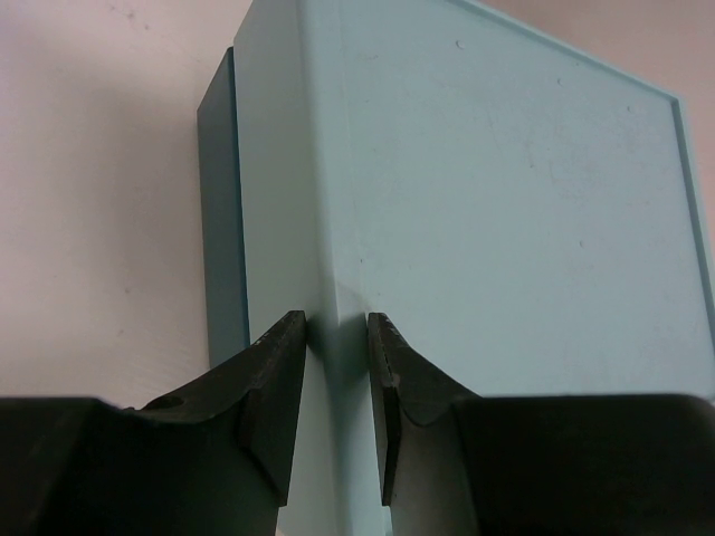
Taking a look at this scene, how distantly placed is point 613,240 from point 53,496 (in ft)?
0.926

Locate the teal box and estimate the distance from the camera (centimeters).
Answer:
[503, 223], 20.7 centimeters

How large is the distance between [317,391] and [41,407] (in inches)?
4.42

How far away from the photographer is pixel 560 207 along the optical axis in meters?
0.232

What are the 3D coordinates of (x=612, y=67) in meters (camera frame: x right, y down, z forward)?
(0.165, -0.135, 0.282)

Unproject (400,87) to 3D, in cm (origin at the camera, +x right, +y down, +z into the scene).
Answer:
(1.8, -8.2, 19.1)

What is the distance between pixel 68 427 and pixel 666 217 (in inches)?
13.71

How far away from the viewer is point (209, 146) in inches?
10.65

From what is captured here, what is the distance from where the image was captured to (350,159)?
0.172 meters

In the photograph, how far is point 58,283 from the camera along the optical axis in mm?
241

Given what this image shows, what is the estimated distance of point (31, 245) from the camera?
0.778ft

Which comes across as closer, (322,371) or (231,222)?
(322,371)

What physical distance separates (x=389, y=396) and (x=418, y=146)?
0.135 m

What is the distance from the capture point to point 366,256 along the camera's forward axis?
0.167 meters

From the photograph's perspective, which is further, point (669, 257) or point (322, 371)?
point (669, 257)

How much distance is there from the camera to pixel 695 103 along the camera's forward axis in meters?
0.446

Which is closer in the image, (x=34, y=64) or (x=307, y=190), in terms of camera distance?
(x=307, y=190)

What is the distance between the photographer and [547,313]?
0.695 ft
